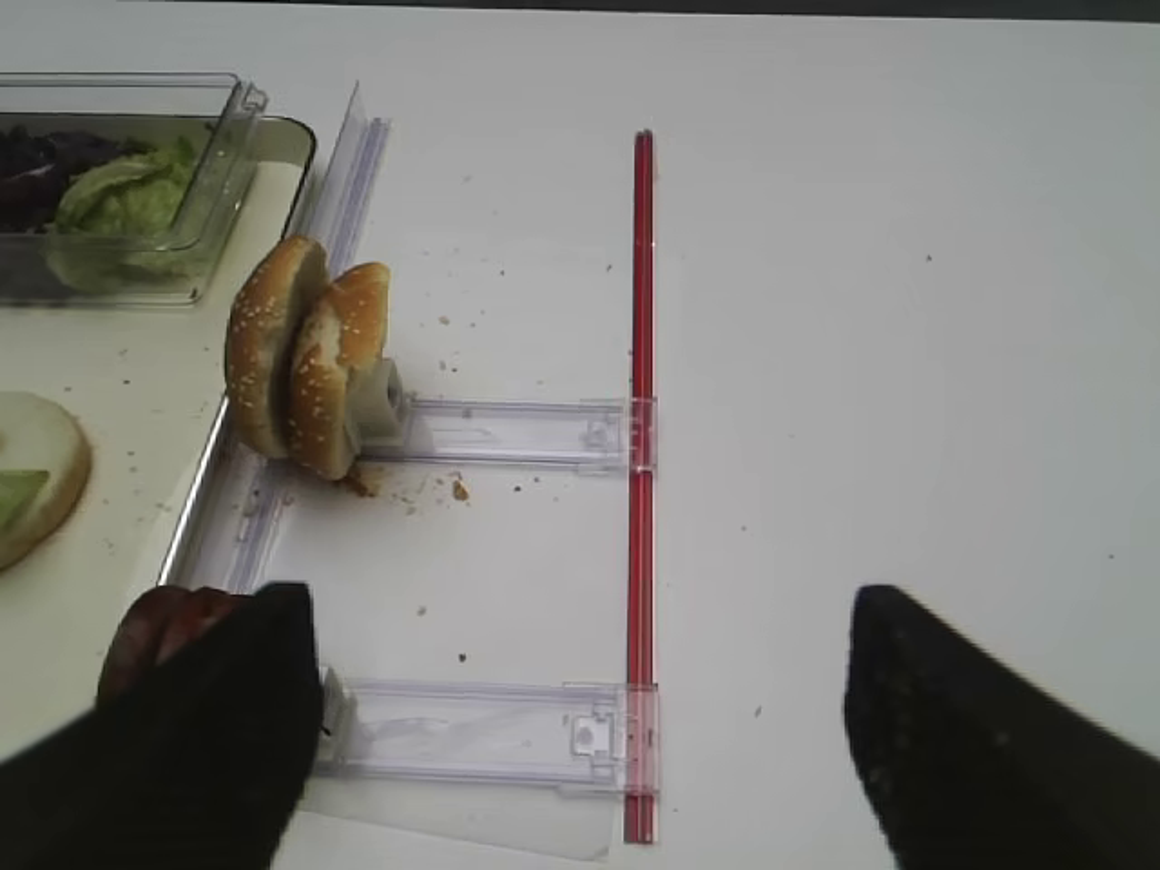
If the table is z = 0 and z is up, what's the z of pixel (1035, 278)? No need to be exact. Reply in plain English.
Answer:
It's 0 cm up.
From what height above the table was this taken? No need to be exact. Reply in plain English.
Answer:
It's 34 cm up.
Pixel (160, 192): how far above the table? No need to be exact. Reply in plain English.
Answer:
Its height is 2 cm.
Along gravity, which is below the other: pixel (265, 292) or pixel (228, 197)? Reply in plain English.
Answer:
It's pixel (228, 197).
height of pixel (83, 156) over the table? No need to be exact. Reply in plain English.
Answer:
It's 2 cm up.
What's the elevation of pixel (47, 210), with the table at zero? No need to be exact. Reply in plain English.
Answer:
It's 2 cm up.
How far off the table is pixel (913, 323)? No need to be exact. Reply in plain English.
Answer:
Its height is 0 cm.
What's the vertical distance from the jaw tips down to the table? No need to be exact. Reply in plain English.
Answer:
The drop is 22 cm.
